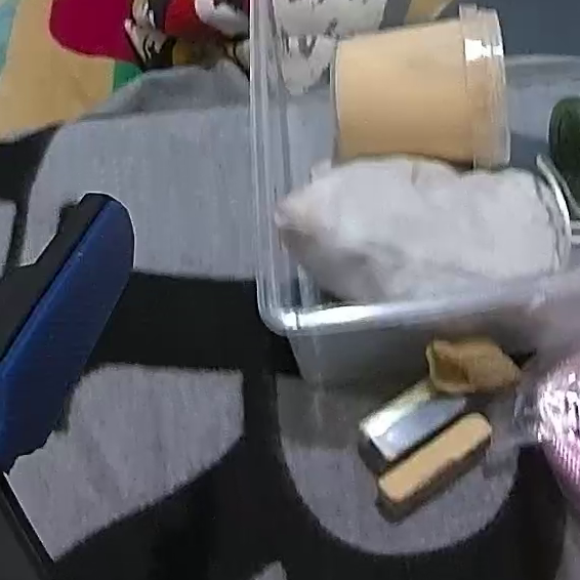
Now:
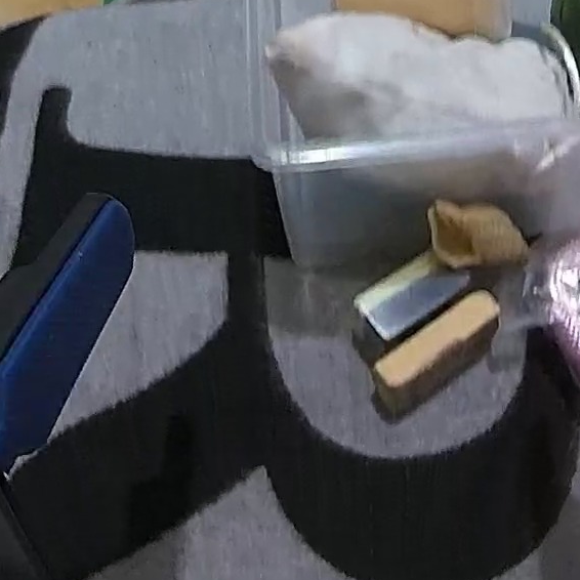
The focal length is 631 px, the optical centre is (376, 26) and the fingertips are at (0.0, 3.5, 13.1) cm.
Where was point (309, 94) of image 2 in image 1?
[316, 256]
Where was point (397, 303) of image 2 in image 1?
[398, 427]
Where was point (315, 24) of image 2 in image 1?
[319, 184]
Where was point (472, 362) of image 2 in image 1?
[467, 470]
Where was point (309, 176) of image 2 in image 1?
[317, 333]
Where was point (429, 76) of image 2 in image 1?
[428, 236]
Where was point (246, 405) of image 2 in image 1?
[261, 506]
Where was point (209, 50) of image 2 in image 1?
[219, 169]
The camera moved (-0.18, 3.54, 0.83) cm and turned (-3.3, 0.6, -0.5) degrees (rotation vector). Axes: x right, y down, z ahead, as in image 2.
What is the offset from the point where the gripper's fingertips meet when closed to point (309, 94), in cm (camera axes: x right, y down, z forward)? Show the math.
Match in image 1: (316, 256)
Lens distortion: too large to triangulate
Depth ≈ 15.7 cm
Right of the camera = (x - centre x) × depth / focal length = (309 - 376) × 15.7 / 631 = -1.7 cm
Down from the camera = (y - centre y) × depth / focal length = (94 - 26) × 15.7 / 631 = 1.7 cm
Offset = (right, down, depth) - fingertips = (-1.7, 1.7, 15.7) - (0.0, 3.5, 13.1) = (-1.7, -1.8, 2.6) cm
If I closed now, would that point be between the fingertips? no
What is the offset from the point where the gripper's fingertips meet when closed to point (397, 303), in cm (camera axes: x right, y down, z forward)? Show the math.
Match in image 1: (398, 427)
Lens distortion: too large to triangulate
Depth ≈ 16.4 cm
Right of the camera ≈ 0.6 cm
Down from the camera ≈ 7.7 cm
Offset = (right, down, depth) - fingertips = (0.6, 7.7, 16.4) - (0.0, 3.5, 13.1) = (0.6, 4.2, 3.3) cm
If I closed now, would that point be between the fingertips? no
